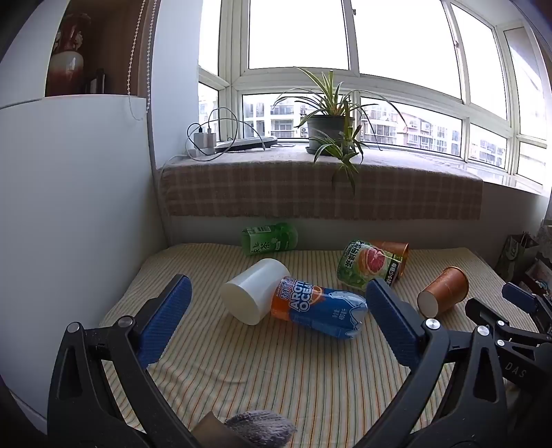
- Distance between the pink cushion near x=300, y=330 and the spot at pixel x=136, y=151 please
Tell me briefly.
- This photo doesn't show any pink cushion.
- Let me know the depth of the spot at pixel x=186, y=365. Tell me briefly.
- 20.7 cm.
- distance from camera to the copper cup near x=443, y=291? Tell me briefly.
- 23.9 cm from the camera.
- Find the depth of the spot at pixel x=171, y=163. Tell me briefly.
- 50.4 cm, roughly.
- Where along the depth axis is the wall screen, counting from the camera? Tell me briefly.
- This photo doesn't show any wall screen.
